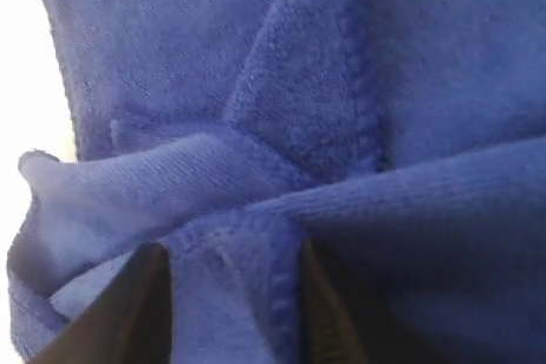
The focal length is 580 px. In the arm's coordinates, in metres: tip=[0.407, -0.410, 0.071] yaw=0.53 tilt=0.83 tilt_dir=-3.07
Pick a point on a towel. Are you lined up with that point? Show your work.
Towel: at (415, 50)
Where the gripper would land, going straight down: (234, 284)
Gap right in the picture ≈ 0.026 m
Gap up in the picture ≈ 0.048 m
Picture right, in the arm's axes = (cos(yaw), sin(yaw)) = (cos(0.53), sin(0.53)) = (0.863, 0.506)
Picture up, in the arm's axes = (-sin(yaw), cos(yaw)) = (-0.506, 0.863)
Move = gap right * picture right + gap up * picture up = 0.026 * (0.863, 0.506) + 0.048 * (-0.506, 0.863) = (-0.002, 0.055) m
New position = tip + move = (0.407, -0.410) + (-0.002, 0.055) = (0.405, -0.355) m
Length of the move = sqrt((-0.002)^2 + 0.055^2) = 0.055 m
Lined up (within 0.02 m)? 0.055 >= 0.02, so no
